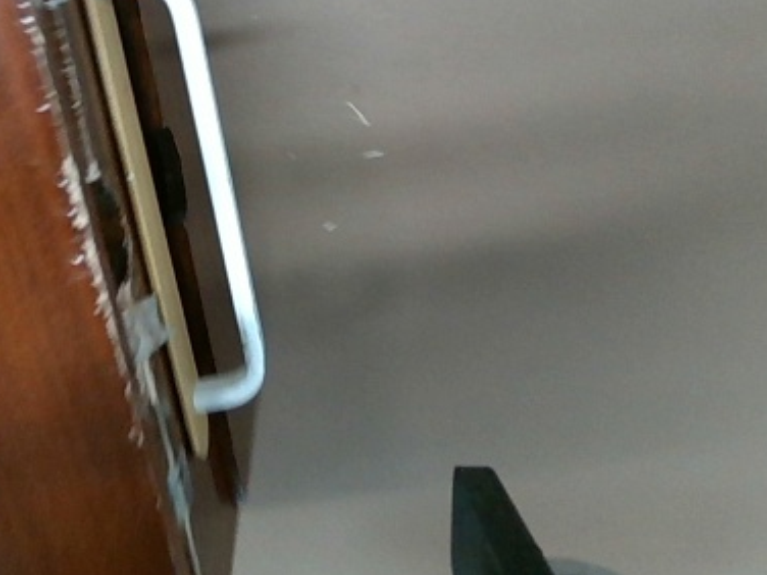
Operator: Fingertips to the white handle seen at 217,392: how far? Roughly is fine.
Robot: 13 centimetres from the fingertips.
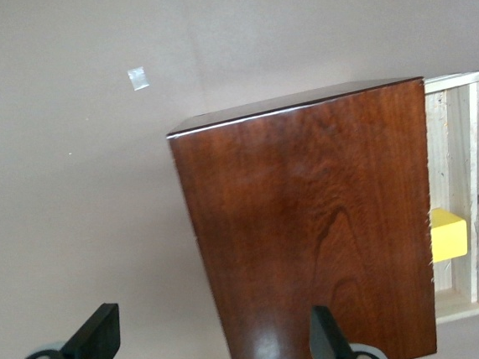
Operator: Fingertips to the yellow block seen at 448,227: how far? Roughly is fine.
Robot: 37 centimetres from the fingertips.
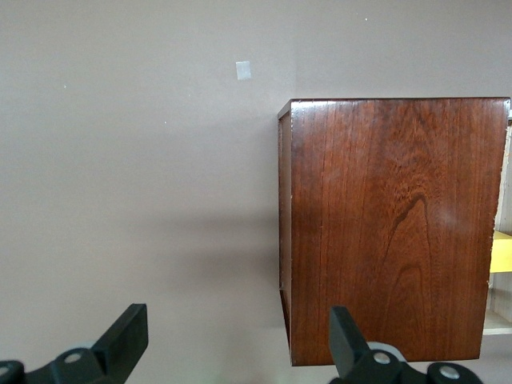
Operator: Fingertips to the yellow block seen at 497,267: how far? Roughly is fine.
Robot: 44 centimetres from the fingertips.
